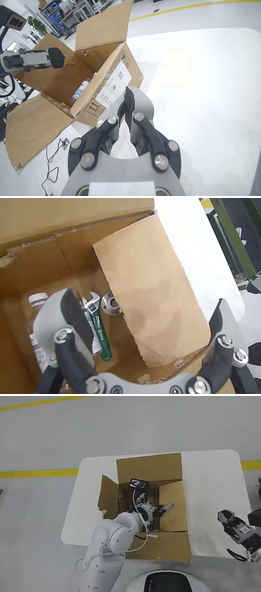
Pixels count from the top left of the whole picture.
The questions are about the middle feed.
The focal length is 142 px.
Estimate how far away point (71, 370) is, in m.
0.066
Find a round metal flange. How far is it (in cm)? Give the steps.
Position in the image: (111, 303)
Opposite edges: (103, 296), (115, 315)
Apparent size = sqrt((115 - 103)^2 + (315 - 296)^2) = 22 px
Real size ≈ 5.4 cm
Depth = focal length * real size / apparent size = 142 * 5.4 / 22 = 34.9 cm
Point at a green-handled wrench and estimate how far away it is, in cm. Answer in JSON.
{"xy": [98, 328], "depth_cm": 31.0}
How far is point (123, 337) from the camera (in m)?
0.329
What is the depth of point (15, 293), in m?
0.270
